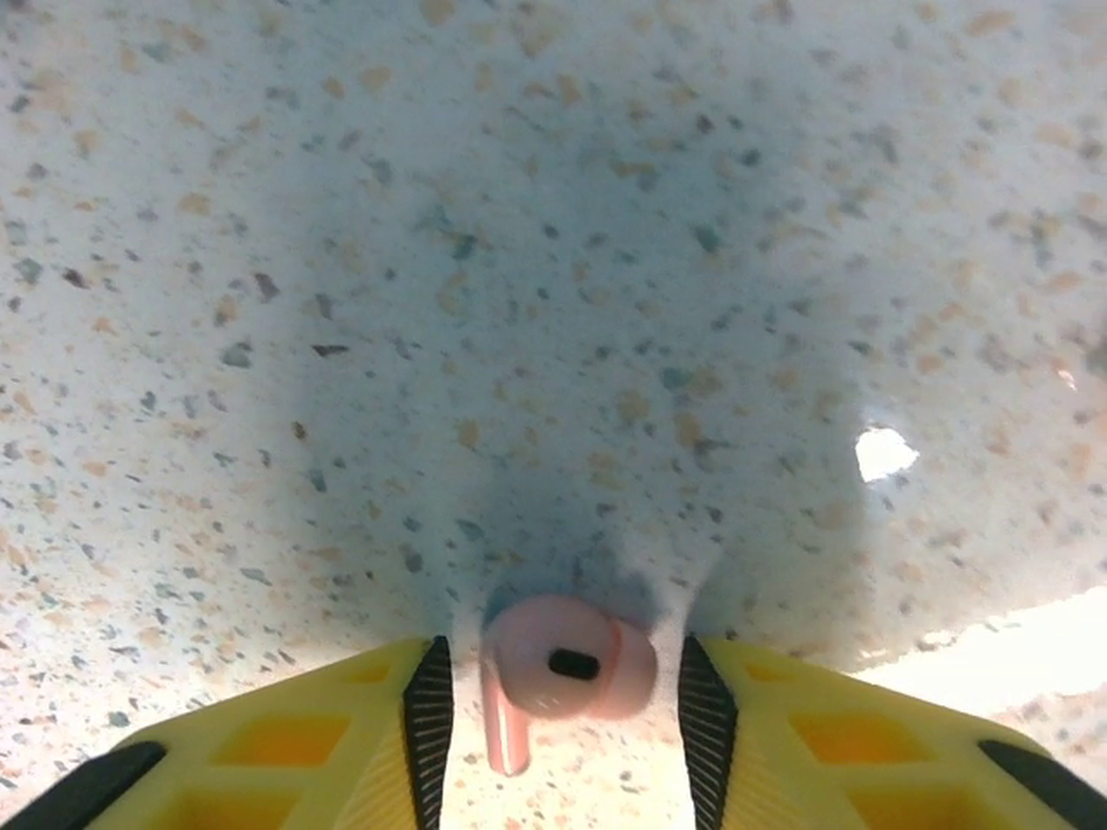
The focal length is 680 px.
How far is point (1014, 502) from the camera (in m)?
0.079
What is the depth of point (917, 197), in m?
0.068
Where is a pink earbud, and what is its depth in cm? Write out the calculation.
Position in the image: (557, 666)
Edges: (519, 603), (575, 714)
Size in pixels = √((575 − 519)² + (714 − 603)²) = 124 px
Real size ≈ 1.5 cm
Depth = focal length × real size ÷ size in pixels = 680 × 1.5 ÷ 124 = 8.2 cm
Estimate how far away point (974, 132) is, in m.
0.065
